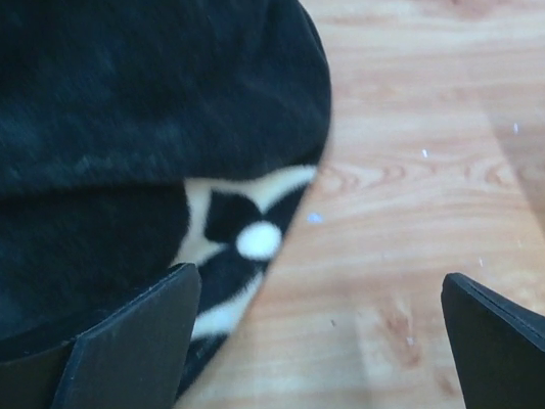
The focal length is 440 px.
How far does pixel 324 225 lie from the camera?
0.246 metres

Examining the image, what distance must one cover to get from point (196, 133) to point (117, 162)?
3.3 cm

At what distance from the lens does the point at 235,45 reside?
0.198 metres

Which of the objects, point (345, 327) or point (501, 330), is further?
point (345, 327)

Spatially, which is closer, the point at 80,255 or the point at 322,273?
the point at 80,255

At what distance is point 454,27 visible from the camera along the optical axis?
33.3 centimetres

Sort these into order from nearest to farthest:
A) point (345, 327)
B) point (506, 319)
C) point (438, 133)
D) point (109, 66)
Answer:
1. point (506, 319)
2. point (109, 66)
3. point (345, 327)
4. point (438, 133)

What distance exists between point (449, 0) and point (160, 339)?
35.7cm

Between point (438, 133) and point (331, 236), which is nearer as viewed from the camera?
point (331, 236)

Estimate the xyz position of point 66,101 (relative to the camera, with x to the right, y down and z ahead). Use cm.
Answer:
(-5.8, -2.9, 13.3)

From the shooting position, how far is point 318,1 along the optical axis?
1.198ft

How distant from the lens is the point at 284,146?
8.64 inches

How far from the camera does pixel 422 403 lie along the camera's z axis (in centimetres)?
18.8

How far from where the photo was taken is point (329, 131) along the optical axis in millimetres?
285

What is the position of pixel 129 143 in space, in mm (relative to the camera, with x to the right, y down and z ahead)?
(-44, -19, 144)

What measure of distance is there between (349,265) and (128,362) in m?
0.155

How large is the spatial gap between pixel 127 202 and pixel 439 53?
10.19 inches

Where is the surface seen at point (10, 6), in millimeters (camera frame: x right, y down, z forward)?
(-67, -51, 122)

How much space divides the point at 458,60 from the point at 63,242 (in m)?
0.283

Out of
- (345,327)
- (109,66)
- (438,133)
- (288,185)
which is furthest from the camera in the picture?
(438,133)

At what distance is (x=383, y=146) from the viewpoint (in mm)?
274

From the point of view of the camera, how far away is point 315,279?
0.228 metres

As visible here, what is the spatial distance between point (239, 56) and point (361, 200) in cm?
10.5
